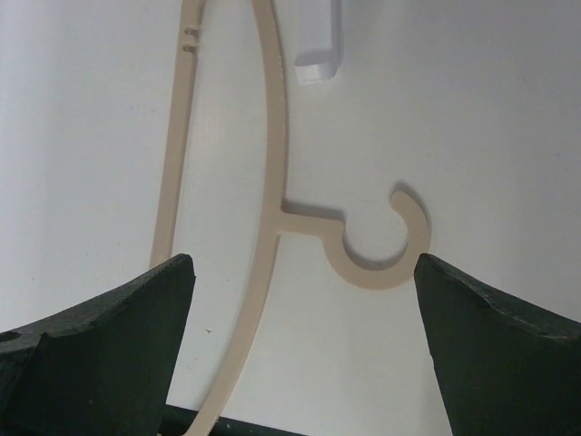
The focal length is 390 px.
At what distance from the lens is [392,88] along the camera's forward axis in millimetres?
288

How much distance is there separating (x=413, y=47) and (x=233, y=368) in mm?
285

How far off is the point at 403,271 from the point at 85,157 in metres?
0.302

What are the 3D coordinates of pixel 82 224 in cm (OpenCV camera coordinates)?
(-19.2, 0.6, 37.0)

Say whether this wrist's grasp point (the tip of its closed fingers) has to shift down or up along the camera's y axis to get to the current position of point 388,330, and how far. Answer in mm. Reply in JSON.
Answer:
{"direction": "down", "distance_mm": 65}

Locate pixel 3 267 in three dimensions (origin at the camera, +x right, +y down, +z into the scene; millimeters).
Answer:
(-284, 49, 398)

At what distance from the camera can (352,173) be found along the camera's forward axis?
29.5 cm

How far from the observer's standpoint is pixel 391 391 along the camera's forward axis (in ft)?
0.923

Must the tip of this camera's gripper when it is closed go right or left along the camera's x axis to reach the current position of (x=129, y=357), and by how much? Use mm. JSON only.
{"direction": "left", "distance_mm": 44}

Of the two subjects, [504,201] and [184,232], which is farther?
[184,232]

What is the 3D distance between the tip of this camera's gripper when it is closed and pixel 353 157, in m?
0.164

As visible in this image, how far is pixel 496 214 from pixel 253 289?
0.189 meters

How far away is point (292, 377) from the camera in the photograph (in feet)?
0.999

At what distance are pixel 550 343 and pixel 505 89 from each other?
251mm

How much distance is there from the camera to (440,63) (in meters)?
0.278

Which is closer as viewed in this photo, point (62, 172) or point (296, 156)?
point (296, 156)

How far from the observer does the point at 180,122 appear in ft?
1.120

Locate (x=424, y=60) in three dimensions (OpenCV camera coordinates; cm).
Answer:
(9.8, -11.6, 28.2)

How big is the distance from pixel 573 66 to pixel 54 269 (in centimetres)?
45.7

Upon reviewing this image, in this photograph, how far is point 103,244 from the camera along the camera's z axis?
362mm

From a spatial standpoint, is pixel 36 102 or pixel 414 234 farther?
pixel 36 102

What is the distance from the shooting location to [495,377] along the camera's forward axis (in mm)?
85

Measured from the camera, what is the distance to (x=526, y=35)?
261 mm

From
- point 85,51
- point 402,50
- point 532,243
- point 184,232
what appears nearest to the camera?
point 532,243

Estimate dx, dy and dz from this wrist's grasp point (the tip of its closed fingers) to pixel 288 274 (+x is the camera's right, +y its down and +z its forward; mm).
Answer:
(-7, 28, 159)

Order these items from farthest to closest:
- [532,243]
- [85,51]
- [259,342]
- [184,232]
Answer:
[85,51] → [184,232] → [259,342] → [532,243]

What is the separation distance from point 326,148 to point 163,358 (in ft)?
0.711
